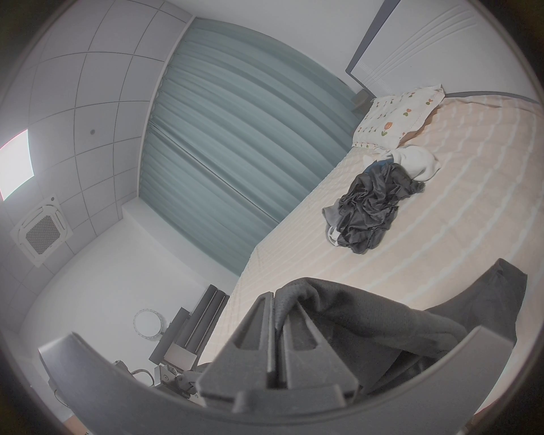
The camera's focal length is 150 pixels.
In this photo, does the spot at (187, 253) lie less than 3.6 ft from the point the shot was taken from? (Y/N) N
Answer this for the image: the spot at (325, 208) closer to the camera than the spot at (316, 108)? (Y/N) Y
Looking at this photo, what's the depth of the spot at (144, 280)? 6.6 ft
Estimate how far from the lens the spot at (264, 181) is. 5.7 ft
